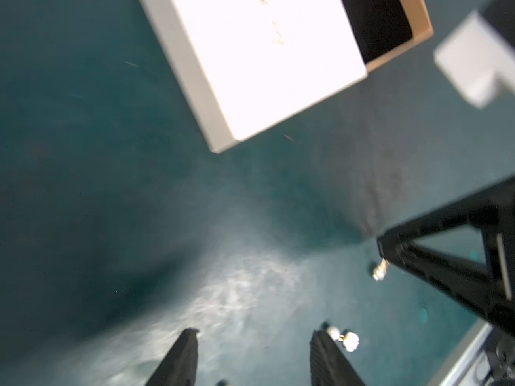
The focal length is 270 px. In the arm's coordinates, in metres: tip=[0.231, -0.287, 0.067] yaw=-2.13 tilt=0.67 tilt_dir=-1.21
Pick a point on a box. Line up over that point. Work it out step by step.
Box: pixel (270, 37)
Spot straight below the gripper: (209, 300)
Error right in the picture ~ 0.018 m
Error up in the picture ~ 0.122 m
Picture right, in the arm's axes = (cos(yaw), sin(yaw)) = (cos(-2.13), sin(-2.13)) = (-0.531, -0.848)
Picture up, in the arm's axes = (-sin(yaw), cos(yaw)) = (0.848, -0.531)
Move = error right * picture right + error up * picture up = 0.018 * (-0.531, -0.848) + 0.122 * (0.848, -0.531) = (0.094, -0.080) m
Target = tip + move = (0.231, -0.287) + (0.094, -0.080) = (0.325, -0.367) m
Length of the move = sqrt(0.094**2 + (-0.080)**2) = 0.123 m
Already lined up (within 0.02 m)? 0.123 >= 0.02, so no
